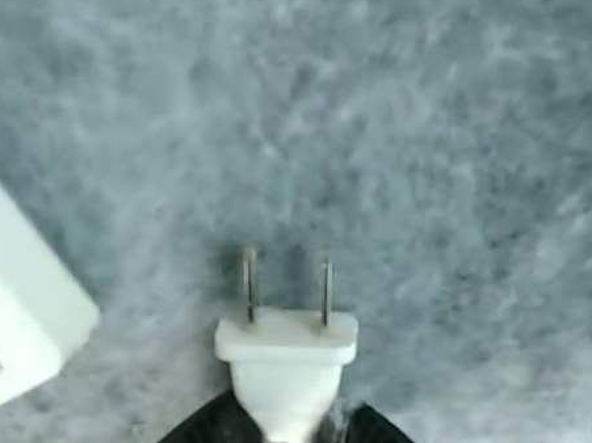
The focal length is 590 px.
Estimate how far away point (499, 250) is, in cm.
10.9
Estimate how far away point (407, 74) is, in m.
0.10
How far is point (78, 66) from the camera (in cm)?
9.3
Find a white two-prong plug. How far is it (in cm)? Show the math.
Location: (286, 357)
Endpoints: (216, 346), (338, 391)
Size in the image = sqrt((338 - 216)^2 + (391 - 346)^2) = 130 px
True size: about 2.3 cm
Depth = focal length * true size / size in the image = 590 * 2.3 / 130 = 10.4 cm
